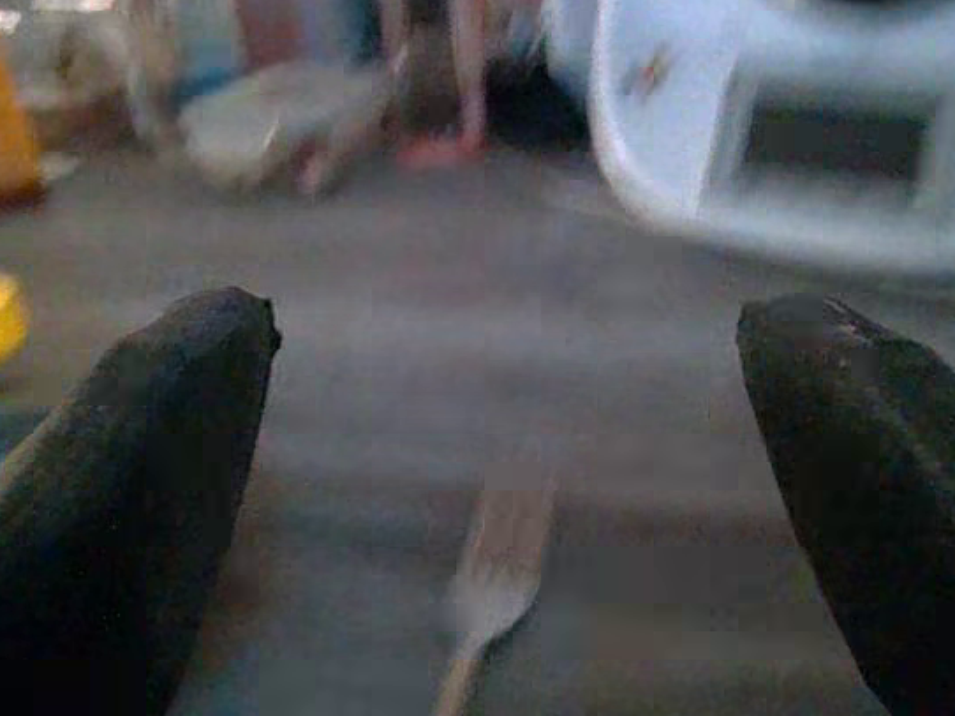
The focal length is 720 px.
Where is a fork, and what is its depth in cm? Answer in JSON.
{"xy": [492, 568], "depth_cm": 21.6}
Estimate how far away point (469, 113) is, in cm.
55.0
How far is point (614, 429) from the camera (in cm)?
27.2
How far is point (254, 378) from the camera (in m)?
0.091
